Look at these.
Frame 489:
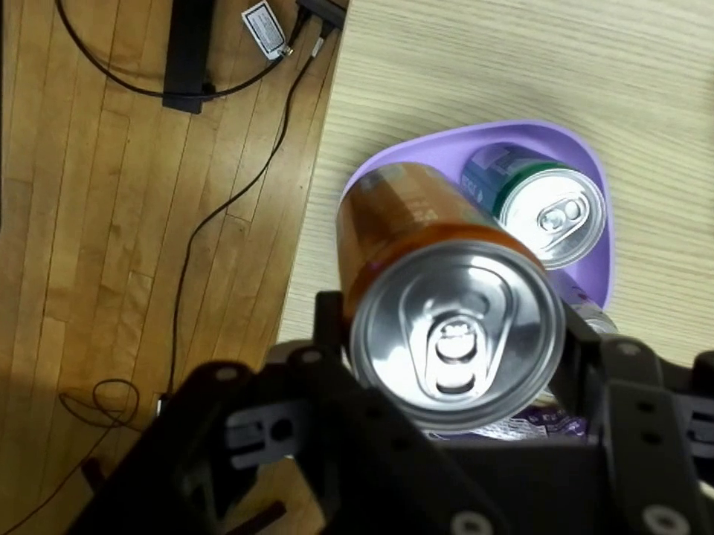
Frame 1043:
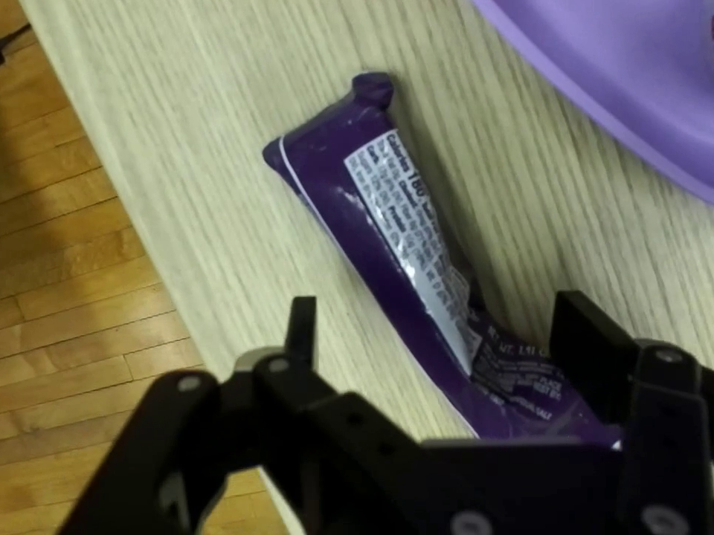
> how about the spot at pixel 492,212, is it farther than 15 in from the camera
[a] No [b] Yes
a
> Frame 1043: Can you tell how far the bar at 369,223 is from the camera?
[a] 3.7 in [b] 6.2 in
b
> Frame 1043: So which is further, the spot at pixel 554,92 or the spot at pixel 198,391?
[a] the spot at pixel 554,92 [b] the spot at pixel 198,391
a
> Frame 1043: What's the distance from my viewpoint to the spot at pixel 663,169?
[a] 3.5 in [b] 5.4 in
b
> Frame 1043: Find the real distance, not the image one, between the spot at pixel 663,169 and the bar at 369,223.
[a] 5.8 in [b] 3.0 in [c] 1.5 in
b
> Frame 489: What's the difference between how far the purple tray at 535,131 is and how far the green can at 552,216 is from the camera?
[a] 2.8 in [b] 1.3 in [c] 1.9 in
a
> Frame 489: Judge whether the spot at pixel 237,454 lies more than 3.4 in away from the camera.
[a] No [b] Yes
b
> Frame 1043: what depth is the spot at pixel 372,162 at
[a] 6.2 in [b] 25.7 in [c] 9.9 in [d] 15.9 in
a
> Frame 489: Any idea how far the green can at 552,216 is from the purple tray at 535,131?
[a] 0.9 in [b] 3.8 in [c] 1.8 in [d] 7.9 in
b
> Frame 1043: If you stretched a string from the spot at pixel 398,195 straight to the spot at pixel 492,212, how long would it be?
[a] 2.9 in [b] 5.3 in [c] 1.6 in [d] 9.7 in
c
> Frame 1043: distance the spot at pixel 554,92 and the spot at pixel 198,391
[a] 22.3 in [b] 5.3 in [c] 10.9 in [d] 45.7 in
b
